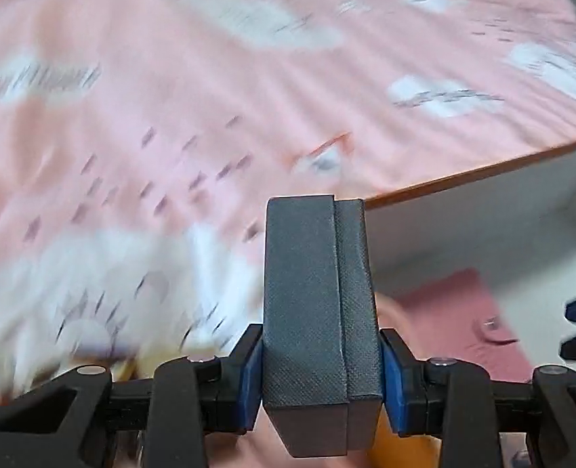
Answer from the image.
<question>Is the upright dark grey case seen at 316,309 nearer to the camera than the pink patterned bed seen at 106,92, or the other way round?
Options: the upright dark grey case | the pink patterned bed</question>
<answer>the upright dark grey case</answer>
<question>Looking at this photo, what's the depth of the surface at 451,295?
Options: 100.5 cm | 166.2 cm | 36.7 cm | 60.7 cm</question>
<answer>36.7 cm</answer>
<question>Guess how far the surface at 556,86 is from the lens.
Options: 110.6 cm | 71.4 cm</question>
<answer>71.4 cm</answer>
